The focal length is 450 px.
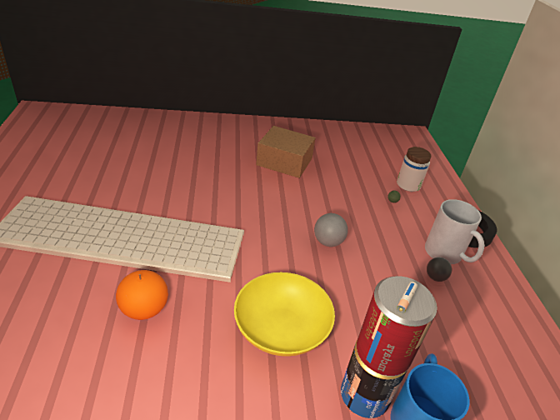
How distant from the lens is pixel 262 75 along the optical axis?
122.1 centimetres

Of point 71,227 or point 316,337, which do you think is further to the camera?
point 71,227

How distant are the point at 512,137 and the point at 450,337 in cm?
74.4

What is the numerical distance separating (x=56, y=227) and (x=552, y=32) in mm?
1217

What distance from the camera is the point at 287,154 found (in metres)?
1.04

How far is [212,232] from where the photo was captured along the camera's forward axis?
0.87 m

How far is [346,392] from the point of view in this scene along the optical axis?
62.5cm

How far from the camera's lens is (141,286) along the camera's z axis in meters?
0.68

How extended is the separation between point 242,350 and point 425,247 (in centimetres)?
44.5

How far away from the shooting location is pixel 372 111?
4.308 feet

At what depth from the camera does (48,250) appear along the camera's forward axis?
801 mm

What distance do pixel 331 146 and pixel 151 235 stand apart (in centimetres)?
56.4

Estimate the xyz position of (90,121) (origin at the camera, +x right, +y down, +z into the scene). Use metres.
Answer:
(-0.484, -0.227, 1.175)

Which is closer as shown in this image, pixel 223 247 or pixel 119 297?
pixel 119 297

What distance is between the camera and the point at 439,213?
2.822ft

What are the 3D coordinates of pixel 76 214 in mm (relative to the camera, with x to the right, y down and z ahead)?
(-385, 9, 871)

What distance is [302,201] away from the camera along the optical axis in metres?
1.00

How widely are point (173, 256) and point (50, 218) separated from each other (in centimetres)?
24.9

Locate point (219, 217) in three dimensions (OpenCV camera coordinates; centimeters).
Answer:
(-12.4, 1.5, 93.3)

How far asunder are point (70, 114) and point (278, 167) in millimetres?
570
